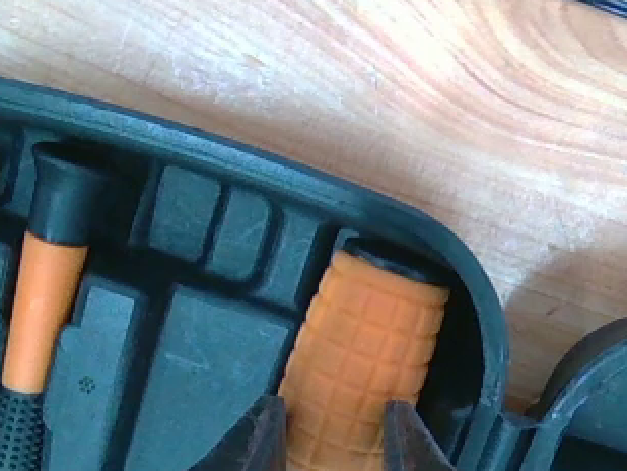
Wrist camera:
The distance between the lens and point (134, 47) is 7 in.
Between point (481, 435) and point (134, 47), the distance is 4 in.
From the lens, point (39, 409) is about 6 in away.
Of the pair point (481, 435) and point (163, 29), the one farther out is point (163, 29).
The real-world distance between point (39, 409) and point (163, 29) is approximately 3 in.
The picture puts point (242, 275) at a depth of 7 in.
